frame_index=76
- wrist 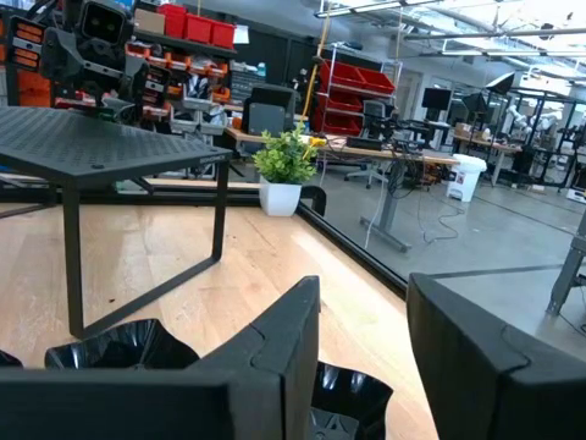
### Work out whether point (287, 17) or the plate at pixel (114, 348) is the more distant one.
point (287, 17)

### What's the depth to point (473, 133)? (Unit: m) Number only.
4.67

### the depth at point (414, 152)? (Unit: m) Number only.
2.91

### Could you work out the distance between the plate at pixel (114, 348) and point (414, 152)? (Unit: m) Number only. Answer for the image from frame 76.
2.87

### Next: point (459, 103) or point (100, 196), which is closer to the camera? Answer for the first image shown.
point (100, 196)

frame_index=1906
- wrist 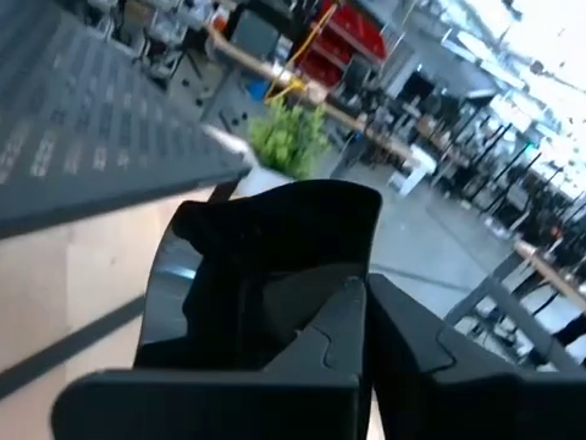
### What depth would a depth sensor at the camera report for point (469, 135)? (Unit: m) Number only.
4.68

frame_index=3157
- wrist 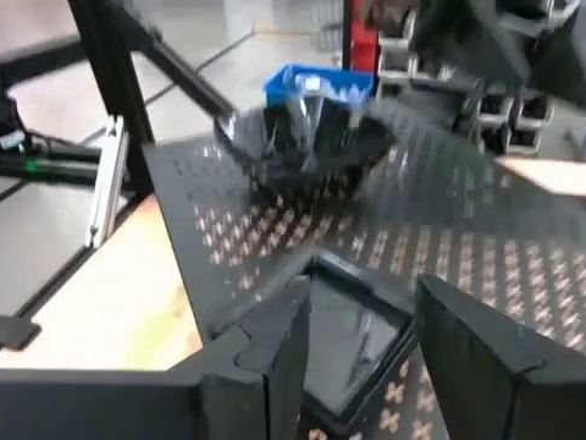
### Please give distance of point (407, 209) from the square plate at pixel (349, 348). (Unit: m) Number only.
0.11

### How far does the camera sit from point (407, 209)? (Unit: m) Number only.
0.24

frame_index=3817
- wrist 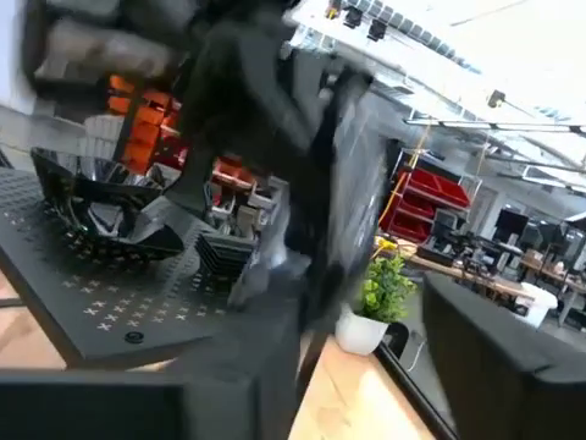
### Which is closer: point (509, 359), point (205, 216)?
point (509, 359)

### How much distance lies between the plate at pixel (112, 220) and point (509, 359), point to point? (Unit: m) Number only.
0.33

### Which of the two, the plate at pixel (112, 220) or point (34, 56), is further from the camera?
plate at pixel (112, 220)

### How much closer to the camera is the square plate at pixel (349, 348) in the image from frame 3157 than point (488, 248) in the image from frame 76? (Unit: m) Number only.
3.19

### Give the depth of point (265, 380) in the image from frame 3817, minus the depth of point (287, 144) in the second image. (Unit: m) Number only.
-0.48

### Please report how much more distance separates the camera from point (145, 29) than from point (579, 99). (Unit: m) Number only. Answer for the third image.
0.20

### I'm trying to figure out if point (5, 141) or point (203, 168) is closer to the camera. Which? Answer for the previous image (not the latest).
point (203, 168)

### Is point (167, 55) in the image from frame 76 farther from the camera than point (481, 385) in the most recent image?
Yes.

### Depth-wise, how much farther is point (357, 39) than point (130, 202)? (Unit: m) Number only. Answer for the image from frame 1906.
3.79

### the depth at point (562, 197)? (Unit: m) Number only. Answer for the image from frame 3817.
4.49

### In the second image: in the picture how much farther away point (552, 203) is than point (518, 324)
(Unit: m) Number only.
2.00

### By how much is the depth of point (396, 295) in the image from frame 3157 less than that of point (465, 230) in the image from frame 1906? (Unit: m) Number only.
4.47

